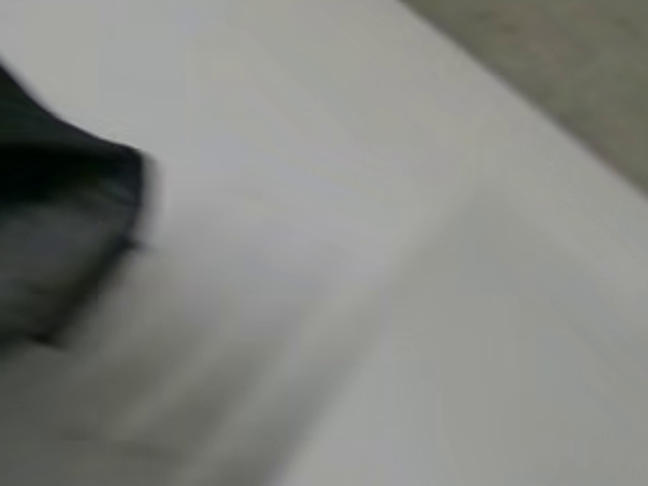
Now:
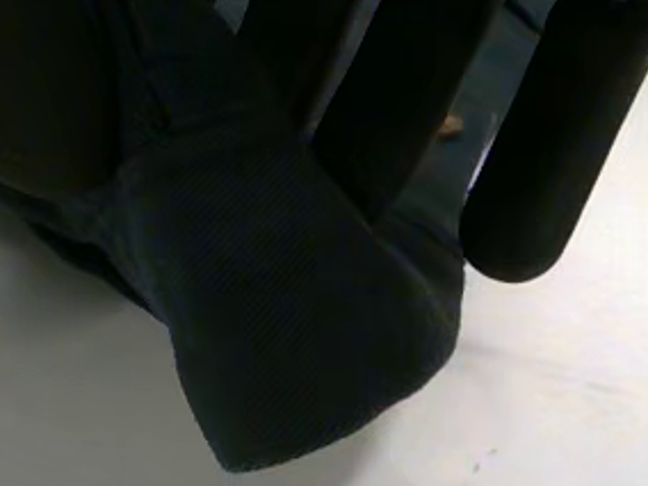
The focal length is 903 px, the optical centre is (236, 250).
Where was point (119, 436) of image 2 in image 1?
out of view
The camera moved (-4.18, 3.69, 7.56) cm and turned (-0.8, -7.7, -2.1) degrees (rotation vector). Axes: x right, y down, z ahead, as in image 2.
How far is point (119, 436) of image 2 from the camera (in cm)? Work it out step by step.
In image 1: out of view, so can't triangulate
Depth by eye ~ 16.0 cm
